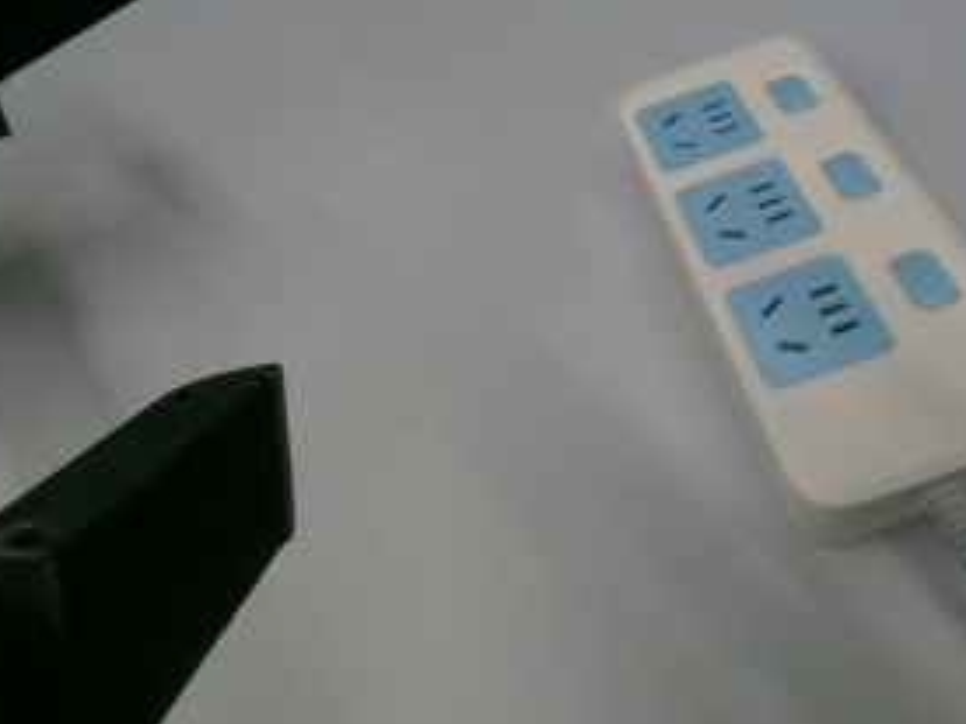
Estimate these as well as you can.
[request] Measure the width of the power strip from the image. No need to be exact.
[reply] The power strip is roughly 7 cm across.
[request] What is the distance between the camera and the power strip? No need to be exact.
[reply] The power strip lies at roughly 19 cm from the camera.
